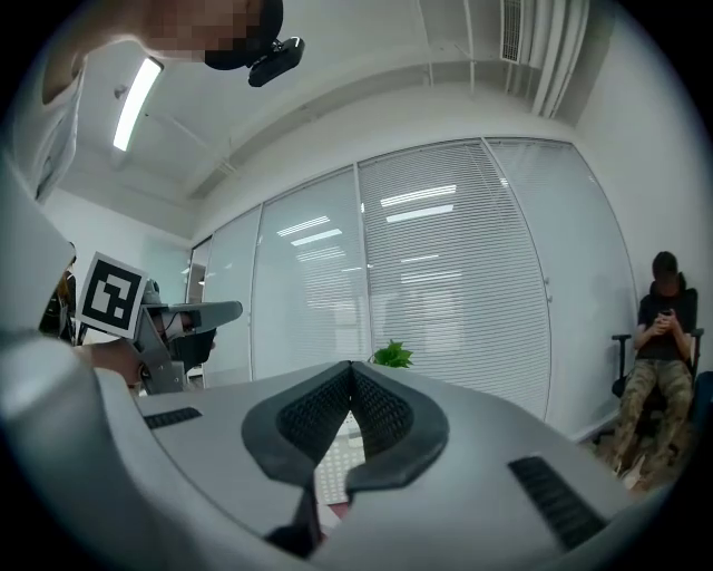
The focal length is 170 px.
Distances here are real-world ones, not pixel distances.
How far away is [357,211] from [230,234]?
66.03 inches

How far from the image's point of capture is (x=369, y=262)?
1.082 meters

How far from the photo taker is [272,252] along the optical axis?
55.72 inches

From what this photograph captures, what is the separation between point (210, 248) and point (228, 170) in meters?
1.323

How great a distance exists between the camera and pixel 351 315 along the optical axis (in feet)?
3.459

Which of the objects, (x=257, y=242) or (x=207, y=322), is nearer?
(x=207, y=322)

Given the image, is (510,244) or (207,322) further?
(510,244)

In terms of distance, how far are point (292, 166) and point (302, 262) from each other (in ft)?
3.948

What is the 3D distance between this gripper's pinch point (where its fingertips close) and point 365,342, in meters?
0.937

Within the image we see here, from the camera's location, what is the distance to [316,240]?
4.143ft

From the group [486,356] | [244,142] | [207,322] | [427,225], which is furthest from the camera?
[244,142]

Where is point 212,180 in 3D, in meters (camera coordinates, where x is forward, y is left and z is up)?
(2.270, 2.685, 1.902)

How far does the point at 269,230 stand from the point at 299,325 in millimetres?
982

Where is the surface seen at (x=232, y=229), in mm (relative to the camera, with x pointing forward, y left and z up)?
(1775, 1550, 662)

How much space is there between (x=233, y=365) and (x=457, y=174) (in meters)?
2.543

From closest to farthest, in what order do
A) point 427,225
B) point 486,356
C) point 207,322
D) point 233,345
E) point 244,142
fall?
1. point 207,322
2. point 486,356
3. point 427,225
4. point 233,345
5. point 244,142

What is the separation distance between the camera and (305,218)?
1.358 meters

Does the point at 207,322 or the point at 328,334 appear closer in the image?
the point at 207,322

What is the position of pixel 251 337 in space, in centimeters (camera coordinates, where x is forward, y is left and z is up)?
(132.2, 93.9, -49.1)

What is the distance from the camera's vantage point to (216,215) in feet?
6.723

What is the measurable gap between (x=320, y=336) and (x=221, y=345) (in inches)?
51.90

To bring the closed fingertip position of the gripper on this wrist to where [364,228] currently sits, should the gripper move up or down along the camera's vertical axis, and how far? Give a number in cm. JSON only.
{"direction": "up", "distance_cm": 43.0}

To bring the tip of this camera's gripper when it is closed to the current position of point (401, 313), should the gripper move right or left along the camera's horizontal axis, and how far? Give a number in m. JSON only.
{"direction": "right", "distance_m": 0.269}

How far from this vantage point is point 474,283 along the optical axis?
33.09 inches

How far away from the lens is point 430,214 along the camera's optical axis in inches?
39.28

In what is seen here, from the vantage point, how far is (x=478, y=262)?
84.9 cm

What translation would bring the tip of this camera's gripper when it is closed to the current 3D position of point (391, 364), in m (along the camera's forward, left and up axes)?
(0.610, -0.166, -0.320)
